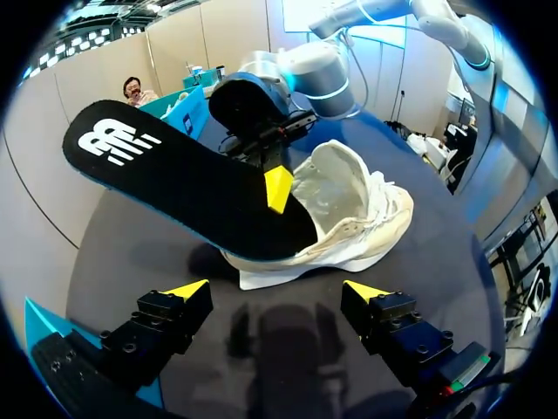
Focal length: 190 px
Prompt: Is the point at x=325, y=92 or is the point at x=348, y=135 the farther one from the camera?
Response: I think the point at x=348, y=135.

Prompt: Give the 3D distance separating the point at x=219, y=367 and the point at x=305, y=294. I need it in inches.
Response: Around 5.8 inches.

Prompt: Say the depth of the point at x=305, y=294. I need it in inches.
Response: 8.5 inches or so.

